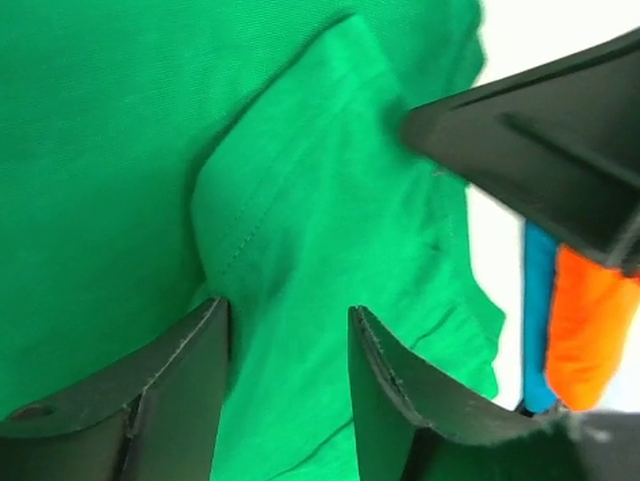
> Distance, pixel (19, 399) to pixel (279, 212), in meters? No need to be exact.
0.09
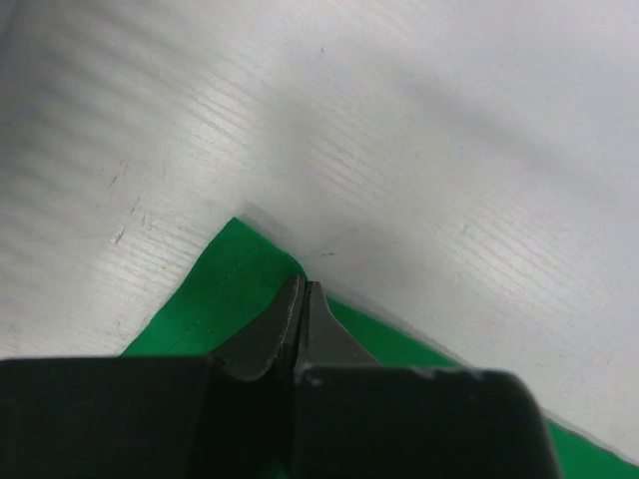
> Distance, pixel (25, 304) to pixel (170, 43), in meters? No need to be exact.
0.12
